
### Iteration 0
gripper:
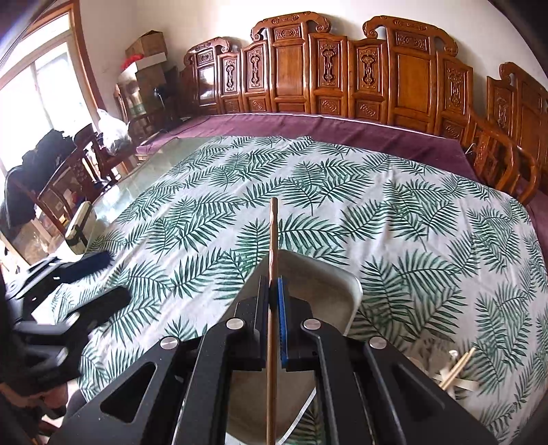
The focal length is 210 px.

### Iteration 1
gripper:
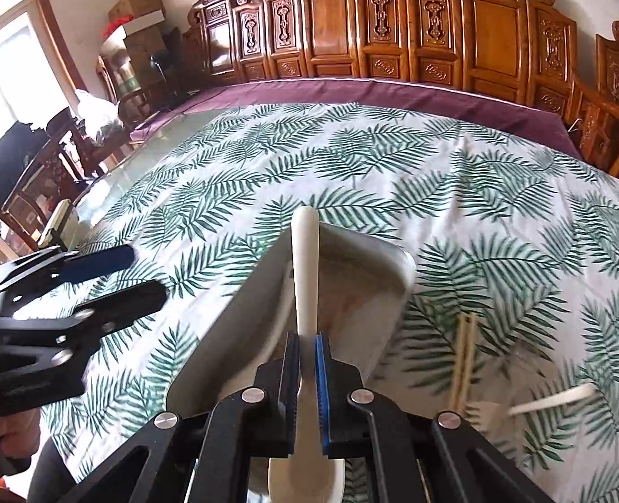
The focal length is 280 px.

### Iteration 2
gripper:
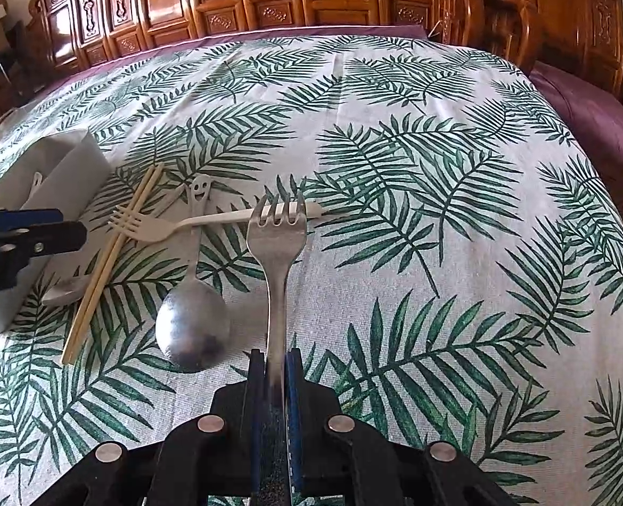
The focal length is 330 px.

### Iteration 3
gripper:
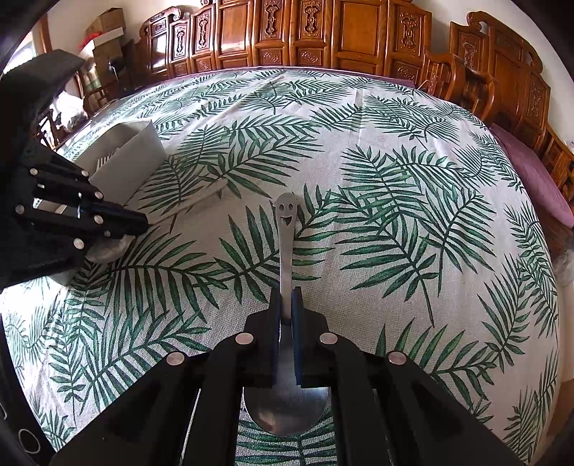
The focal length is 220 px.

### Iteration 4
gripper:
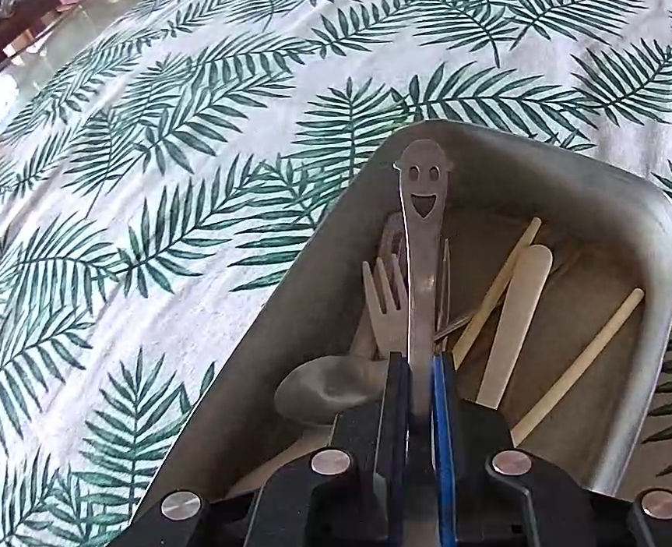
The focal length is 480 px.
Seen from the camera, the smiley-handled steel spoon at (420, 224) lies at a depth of 14.5 cm.
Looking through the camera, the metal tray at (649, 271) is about 15.8 cm away.
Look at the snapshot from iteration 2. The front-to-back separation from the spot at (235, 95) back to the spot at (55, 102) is 17.8 cm.
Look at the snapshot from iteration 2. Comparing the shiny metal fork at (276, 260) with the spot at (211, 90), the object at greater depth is the spot at (211, 90).
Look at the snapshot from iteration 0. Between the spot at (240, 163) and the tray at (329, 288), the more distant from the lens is the spot at (240, 163).
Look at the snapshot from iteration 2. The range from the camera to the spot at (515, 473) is 10.9 cm.
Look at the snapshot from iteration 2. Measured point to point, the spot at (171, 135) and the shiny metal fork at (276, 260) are 24.3 cm apart.
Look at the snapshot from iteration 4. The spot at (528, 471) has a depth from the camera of 7.3 cm.
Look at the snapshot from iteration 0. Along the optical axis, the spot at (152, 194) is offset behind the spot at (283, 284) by 39.5 cm.
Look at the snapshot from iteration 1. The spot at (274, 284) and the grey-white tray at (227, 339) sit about 6.8 cm from each other.
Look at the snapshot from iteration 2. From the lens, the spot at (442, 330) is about 16.1 cm away.
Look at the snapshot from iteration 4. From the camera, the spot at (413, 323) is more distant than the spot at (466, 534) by 6.4 cm.
